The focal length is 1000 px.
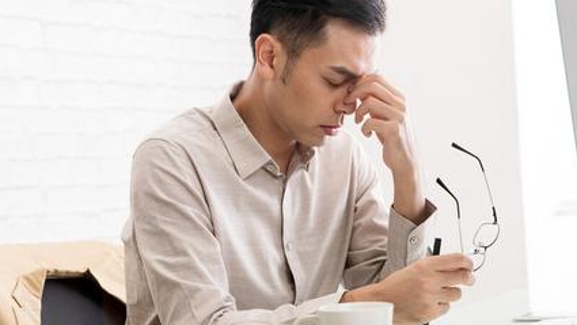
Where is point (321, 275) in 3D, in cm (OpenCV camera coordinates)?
(6, 19, 172)

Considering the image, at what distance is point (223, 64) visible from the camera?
3453mm

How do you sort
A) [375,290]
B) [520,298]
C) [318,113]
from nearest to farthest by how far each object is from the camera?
[375,290]
[318,113]
[520,298]

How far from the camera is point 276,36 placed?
65.0 inches

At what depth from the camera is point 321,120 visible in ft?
5.35

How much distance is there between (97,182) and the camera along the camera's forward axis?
292 centimetres

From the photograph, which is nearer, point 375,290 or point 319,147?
point 375,290

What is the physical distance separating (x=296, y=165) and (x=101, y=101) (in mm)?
1379

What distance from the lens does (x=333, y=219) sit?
1765mm

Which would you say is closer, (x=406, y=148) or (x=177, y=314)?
(x=177, y=314)

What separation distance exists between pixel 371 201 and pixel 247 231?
305 mm

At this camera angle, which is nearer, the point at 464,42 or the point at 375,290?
the point at 375,290

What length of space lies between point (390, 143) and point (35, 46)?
4.75 ft

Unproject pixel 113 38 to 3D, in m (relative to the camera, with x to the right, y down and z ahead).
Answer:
(-0.53, -0.37, 3.03)

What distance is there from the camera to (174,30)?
3247 millimetres

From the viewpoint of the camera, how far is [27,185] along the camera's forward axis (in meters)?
2.69

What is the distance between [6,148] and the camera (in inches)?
104

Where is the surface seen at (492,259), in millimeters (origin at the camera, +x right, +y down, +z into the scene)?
(718, 340, 3539)

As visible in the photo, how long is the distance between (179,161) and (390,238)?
1.27ft

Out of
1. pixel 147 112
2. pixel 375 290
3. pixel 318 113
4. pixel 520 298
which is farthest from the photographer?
pixel 147 112

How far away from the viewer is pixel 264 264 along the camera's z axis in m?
1.62

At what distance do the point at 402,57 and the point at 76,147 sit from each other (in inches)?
54.2

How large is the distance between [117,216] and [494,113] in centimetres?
138
